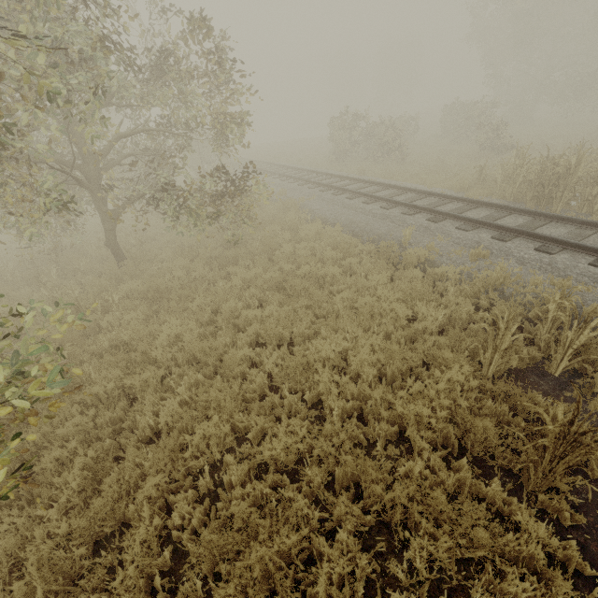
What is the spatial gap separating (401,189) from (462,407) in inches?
407

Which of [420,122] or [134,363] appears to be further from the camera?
[420,122]

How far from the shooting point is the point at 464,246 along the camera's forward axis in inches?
310

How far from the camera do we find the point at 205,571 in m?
3.07

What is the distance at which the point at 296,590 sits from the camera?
120 inches

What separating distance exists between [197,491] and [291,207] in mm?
10714

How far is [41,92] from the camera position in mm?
3197

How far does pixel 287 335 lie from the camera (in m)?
6.02

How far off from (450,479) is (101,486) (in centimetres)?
420

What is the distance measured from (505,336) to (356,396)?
2358 millimetres

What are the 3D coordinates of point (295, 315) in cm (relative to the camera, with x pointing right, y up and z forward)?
(-7, -36, 658)

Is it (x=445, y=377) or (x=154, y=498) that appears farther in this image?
(x=445, y=377)

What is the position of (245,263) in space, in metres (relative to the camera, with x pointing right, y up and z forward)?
(-1.64, 1.07, 9.14)

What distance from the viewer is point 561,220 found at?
7.98m

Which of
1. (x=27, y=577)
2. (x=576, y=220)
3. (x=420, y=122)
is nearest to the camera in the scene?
(x=27, y=577)

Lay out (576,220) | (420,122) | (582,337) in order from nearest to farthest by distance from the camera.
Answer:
1. (582,337)
2. (576,220)
3. (420,122)

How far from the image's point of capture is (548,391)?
4.66 m

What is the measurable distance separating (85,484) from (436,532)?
4.21 metres

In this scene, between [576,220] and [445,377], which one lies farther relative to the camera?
[576,220]

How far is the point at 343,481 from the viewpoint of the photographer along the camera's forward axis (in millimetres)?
3752

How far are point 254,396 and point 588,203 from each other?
10.6m

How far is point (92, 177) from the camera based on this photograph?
8.41 meters
